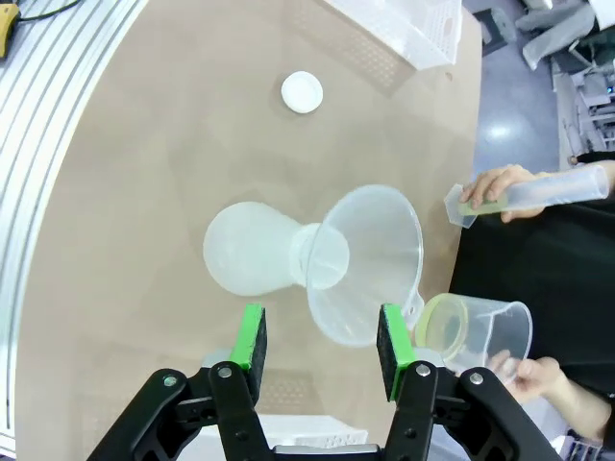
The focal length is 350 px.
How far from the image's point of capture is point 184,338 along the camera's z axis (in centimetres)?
35.1

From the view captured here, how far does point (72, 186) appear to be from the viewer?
0.960ft

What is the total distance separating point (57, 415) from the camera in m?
0.271

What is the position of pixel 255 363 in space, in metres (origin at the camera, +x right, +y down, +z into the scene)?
(-0.020, 0.044, 0.114)

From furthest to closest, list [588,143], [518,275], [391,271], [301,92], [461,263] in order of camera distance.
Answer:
[588,143]
[461,263]
[518,275]
[301,92]
[391,271]

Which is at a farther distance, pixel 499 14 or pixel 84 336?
pixel 499 14

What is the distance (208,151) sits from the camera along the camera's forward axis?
0.365 metres

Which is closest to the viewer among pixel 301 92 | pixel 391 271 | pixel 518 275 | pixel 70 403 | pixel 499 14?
pixel 391 271

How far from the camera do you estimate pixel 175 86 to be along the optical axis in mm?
344

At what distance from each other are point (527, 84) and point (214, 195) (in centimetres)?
317.8

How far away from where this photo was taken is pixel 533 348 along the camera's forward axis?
0.421 meters

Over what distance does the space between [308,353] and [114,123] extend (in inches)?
14.08

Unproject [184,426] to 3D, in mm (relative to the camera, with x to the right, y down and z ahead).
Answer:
(-40, 59, 92)

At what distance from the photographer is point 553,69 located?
9.255ft

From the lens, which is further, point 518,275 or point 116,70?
point 518,275

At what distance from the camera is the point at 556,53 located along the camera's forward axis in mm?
2508

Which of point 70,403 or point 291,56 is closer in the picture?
point 70,403

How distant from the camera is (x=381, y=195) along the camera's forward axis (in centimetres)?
20.3

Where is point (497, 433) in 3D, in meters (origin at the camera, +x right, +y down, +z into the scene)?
(0.051, 0.054, 0.074)

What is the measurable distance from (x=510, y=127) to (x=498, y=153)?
1.094ft

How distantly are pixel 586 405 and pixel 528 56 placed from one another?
3.132 metres

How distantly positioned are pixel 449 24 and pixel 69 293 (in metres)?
0.681

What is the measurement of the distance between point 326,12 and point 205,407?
1.709ft
